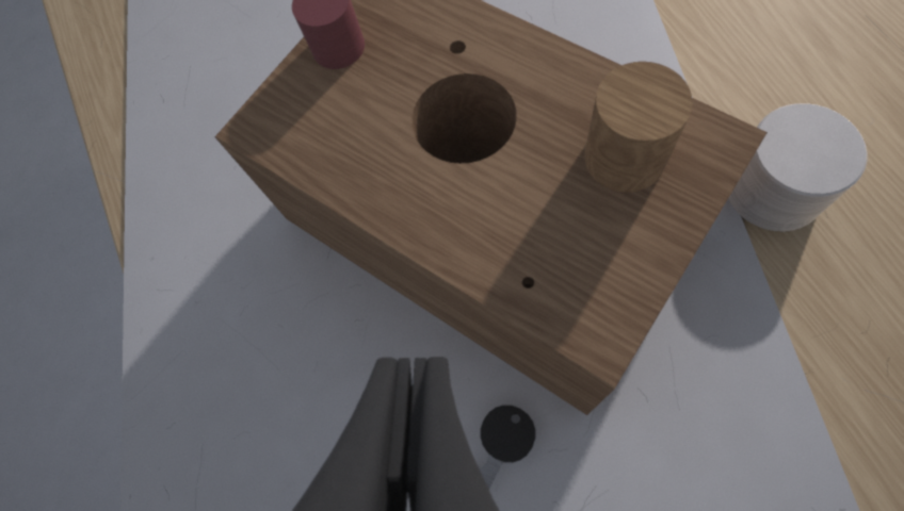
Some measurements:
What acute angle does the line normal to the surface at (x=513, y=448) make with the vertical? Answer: 0 degrees
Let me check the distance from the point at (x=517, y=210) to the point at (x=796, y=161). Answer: 5 inches
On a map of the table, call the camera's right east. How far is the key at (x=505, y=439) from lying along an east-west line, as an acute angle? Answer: 79 degrees
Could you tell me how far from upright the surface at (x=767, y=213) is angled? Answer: 0 degrees
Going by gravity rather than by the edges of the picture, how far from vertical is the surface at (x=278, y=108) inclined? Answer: 90 degrees
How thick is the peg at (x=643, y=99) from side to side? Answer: 1 inch
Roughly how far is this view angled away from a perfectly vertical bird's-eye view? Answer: 21 degrees
